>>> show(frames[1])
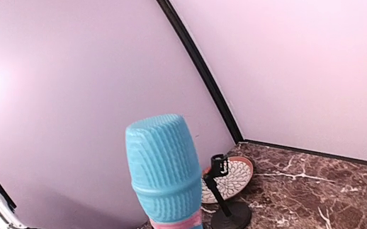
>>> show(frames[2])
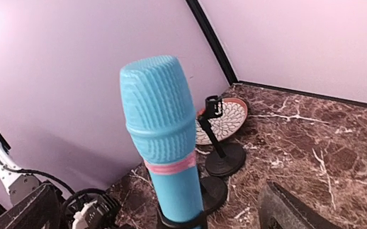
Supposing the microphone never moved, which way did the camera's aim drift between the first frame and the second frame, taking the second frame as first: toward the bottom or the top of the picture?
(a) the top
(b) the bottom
(a) the top
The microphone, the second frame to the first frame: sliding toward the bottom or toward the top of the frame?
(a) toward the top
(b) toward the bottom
(b) toward the bottom
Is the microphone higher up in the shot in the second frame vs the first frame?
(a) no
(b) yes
(b) yes
